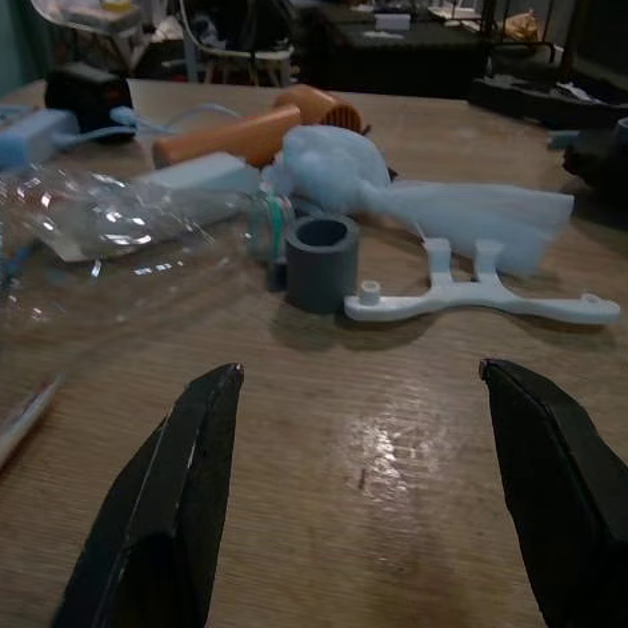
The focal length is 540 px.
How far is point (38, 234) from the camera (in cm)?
19.3
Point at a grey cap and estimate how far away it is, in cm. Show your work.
Position in the image: (322, 262)
Opposite edges: (322, 214), (322, 314)
Apparent span = 314 - 214 = 100 px
Actual span ≈ 4.0 cm
Depth = focal length * actual span / apparent span = 540 * 4.0 / 100 = 21.6 cm
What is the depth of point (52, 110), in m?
0.359
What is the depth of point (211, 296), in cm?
22.3
